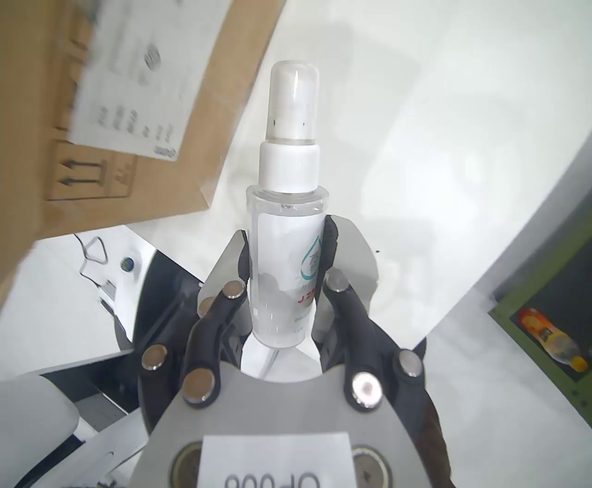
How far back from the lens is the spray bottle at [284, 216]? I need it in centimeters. 9.9 centimeters
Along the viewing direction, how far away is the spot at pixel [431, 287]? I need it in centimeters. 19.9 centimeters
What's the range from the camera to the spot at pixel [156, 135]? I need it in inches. 5.7 inches
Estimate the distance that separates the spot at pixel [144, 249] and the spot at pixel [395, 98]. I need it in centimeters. 72.7 centimeters
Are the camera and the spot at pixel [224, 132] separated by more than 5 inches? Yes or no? yes
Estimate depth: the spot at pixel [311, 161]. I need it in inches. 3.9 inches
